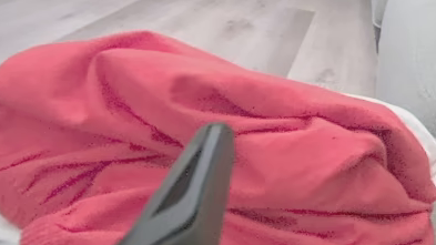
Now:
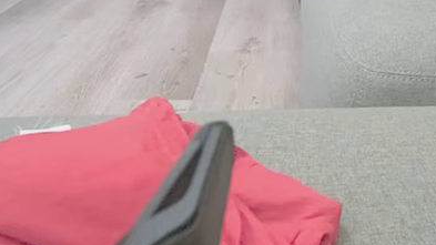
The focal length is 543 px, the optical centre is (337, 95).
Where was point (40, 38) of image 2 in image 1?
hidden
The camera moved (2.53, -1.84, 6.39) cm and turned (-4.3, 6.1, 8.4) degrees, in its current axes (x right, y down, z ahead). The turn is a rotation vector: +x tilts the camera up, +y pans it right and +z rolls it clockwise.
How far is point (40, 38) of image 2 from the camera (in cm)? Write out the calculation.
Match in image 1: hidden, so can't triangulate
Depth by eye ~ 160.1 cm
